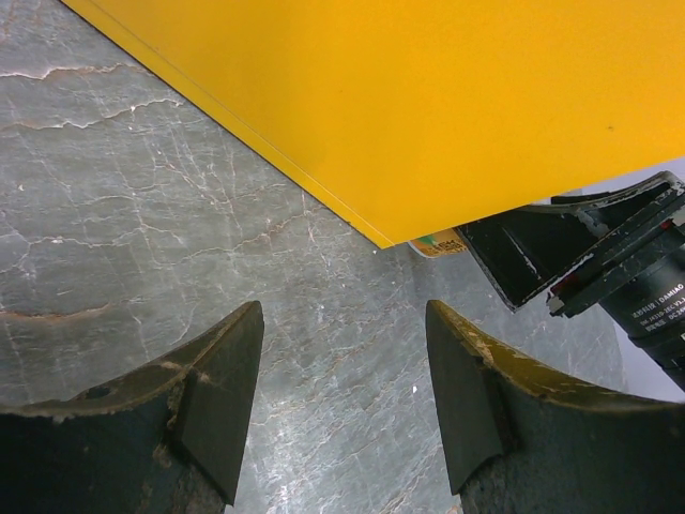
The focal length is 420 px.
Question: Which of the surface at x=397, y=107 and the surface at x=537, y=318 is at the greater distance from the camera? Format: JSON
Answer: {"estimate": "surface at x=537, y=318"}

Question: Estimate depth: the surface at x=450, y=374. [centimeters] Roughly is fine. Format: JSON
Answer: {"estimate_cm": 11}

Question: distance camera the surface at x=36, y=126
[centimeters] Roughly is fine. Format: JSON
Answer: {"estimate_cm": 16}

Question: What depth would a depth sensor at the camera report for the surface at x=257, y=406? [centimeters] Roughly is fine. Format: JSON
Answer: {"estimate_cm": 20}

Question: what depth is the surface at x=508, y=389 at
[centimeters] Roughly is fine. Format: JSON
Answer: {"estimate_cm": 8}

